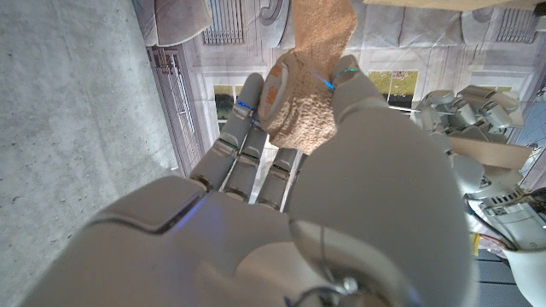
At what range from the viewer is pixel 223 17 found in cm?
60.9

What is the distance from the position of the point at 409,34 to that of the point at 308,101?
0.703 meters

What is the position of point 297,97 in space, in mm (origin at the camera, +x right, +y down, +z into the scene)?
(12, -33, 107)

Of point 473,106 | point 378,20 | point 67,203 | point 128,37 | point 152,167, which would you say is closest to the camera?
point 473,106

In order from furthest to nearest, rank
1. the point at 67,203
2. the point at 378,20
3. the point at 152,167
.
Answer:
the point at 152,167
the point at 378,20
the point at 67,203

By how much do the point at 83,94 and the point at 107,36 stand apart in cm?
19.6

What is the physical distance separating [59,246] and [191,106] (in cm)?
52.0

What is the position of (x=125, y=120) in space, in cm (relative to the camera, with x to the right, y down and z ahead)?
(-54.2, -13.2, 68.2)

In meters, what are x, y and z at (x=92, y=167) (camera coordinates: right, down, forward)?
(-0.549, 0.020, 0.565)

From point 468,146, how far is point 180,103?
0.797m

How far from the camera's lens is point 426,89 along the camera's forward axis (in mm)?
626

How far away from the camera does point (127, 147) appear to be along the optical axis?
0.696 meters

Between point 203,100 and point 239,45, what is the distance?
228 mm

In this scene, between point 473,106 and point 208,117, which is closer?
point 473,106

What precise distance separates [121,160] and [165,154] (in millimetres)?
261

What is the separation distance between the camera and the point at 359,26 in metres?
0.590

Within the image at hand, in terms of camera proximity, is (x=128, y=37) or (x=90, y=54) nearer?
(x=90, y=54)

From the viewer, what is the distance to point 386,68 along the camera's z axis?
2.052 ft

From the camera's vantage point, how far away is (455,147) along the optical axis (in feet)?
0.889

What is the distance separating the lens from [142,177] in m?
0.785

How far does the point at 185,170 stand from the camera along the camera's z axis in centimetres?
85.4

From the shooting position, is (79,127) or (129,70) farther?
(129,70)

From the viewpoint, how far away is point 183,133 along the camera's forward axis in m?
0.773
